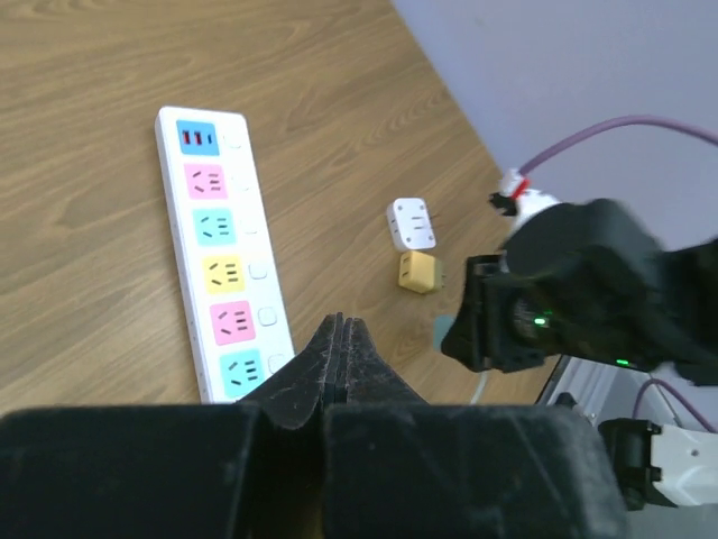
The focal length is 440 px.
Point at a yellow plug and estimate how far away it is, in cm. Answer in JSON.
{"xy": [420, 270], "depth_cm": 49.7}
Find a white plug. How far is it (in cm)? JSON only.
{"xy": [407, 213], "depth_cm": 52.5}
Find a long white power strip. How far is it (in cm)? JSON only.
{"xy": [240, 337], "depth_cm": 35.9}
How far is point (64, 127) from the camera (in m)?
0.357
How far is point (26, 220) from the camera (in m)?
0.324
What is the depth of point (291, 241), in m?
0.445
